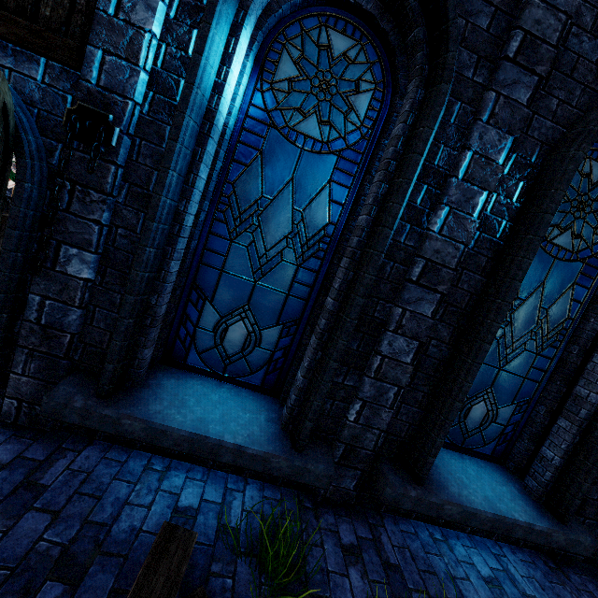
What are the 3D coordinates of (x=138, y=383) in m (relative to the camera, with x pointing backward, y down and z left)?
(-2.73, 0.77, 1.46)

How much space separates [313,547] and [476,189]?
11.2 feet

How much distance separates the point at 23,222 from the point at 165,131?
137cm

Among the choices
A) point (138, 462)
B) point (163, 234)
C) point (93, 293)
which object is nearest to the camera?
point (163, 234)

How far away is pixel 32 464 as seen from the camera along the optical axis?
2.38 metres

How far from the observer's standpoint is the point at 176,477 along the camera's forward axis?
273cm

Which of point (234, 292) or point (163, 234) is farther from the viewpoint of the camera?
point (234, 292)

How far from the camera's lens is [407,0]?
231 cm

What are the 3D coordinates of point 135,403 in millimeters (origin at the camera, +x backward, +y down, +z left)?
(-2547, 887, 1397)

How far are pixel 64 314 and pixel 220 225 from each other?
153cm

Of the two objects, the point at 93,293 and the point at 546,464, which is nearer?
the point at 93,293

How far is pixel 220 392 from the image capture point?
3.07 metres

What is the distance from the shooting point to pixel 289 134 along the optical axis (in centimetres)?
283

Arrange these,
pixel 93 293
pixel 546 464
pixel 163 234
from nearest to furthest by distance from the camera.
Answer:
pixel 163 234 < pixel 93 293 < pixel 546 464

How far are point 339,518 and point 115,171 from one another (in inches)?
147

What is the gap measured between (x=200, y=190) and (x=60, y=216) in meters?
1.10

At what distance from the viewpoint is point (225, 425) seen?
2689 millimetres

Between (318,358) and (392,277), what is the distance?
1.02 m

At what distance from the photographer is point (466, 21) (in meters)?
2.42

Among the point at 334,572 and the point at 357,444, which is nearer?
the point at 334,572

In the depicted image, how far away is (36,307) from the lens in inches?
97.8

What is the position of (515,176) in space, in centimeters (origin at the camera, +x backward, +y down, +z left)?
(-269, -111, -195)

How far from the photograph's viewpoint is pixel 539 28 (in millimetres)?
2416
